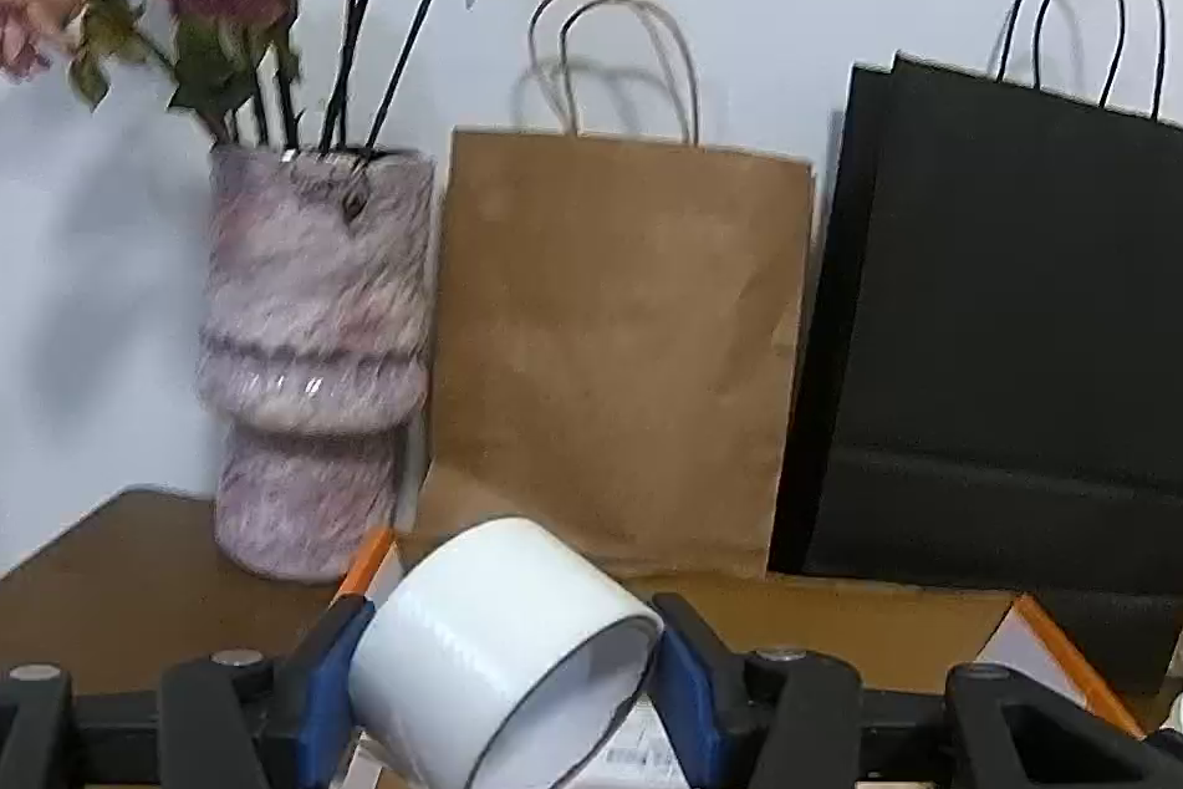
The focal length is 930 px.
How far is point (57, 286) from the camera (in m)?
0.63
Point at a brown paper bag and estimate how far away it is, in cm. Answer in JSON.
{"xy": [618, 352], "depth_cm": 50.5}
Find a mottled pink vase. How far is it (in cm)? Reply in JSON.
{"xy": [319, 366], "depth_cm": 47.4}
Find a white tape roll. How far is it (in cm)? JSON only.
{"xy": [500, 670], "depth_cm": 11.7}
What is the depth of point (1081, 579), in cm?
44.2
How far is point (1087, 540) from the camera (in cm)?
43.7
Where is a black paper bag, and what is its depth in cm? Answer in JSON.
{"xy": [1029, 352], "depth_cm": 42.6}
